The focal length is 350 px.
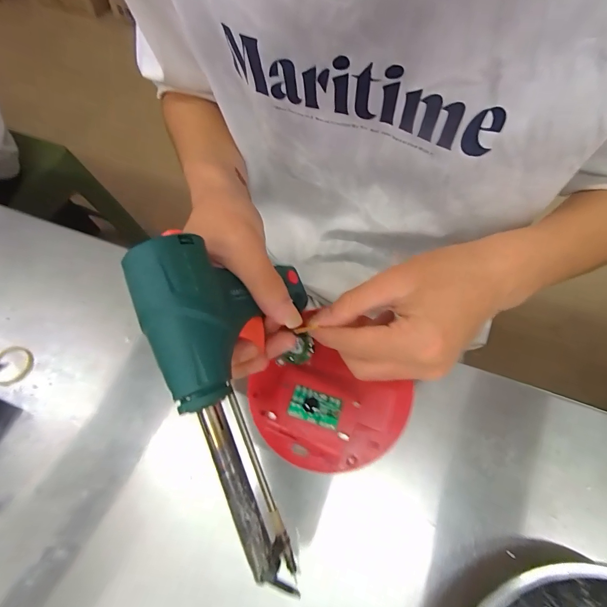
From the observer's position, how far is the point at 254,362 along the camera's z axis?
0.722 feet

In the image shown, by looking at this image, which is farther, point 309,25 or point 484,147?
point 484,147

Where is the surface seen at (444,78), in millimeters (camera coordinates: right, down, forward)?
(85, -133, 206)

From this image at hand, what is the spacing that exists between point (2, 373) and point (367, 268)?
0.341 metres

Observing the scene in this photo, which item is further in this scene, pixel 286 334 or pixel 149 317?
pixel 286 334

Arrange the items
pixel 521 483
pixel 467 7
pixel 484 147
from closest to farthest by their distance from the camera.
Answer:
pixel 467 7 < pixel 484 147 < pixel 521 483

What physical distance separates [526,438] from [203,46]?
5.614 ft

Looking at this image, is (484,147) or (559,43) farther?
(484,147)

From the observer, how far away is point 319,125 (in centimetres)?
27.9

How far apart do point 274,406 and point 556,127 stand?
257mm

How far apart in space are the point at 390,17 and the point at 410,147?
3.39 inches

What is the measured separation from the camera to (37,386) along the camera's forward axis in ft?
0.950

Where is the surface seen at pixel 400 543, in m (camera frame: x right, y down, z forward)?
(0.391, 0.948, 1.373)

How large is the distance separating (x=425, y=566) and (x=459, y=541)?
0.163m

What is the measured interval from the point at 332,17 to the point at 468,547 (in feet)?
5.420

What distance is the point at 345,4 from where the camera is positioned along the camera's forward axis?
0.627 ft

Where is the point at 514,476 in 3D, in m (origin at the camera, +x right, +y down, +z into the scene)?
(0.854, 0.699, 1.378)

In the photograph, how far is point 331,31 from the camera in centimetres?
20.8

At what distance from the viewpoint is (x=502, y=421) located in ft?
4.950

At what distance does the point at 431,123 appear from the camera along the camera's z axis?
0.231 meters

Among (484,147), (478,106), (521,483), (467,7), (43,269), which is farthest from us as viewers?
(521,483)

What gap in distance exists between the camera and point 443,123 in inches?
8.95

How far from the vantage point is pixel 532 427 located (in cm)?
144.5
